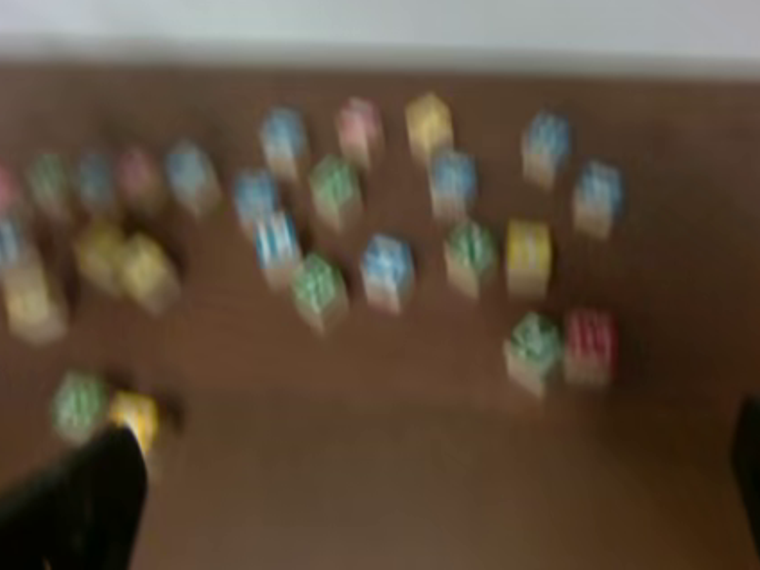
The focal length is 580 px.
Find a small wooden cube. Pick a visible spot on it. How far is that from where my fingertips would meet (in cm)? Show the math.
Where the fingertips would meet: pixel (417, 458), depth ≈ 9.5 cm
Small wooden cube: pixel (535, 343), depth ≈ 40.5 cm
Ahead = object depth − fingertip depth = 40.5 − 9.5 = 31.0 cm
Right of the fingertips ≈ 8.1 cm
Down from the fingertips ≈ 3.4 cm
Total distance = √(ahead² + right² + down²) = √(31.0² + 8.1² + 3.4²) = 32.2 cm
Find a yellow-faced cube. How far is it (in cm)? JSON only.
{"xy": [131, 407], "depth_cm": 41.0}
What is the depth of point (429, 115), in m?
0.550
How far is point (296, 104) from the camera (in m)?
0.582
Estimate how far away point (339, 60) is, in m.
0.613
